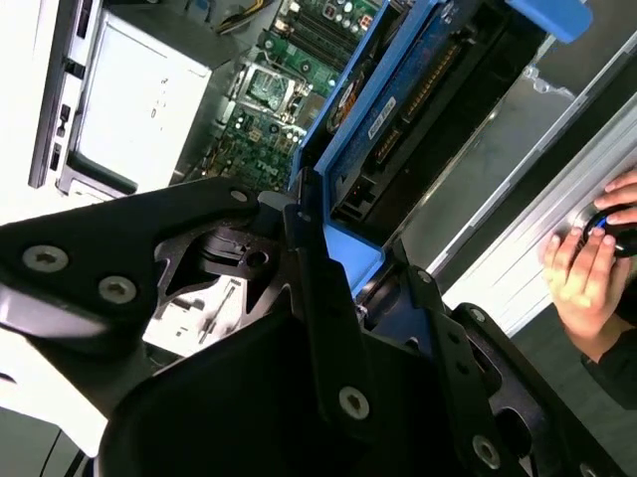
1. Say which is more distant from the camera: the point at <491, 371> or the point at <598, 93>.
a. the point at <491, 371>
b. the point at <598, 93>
b
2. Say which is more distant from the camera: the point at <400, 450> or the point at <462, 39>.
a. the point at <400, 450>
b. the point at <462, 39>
b
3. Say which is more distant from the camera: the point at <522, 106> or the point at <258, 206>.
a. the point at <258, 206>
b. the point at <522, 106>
b
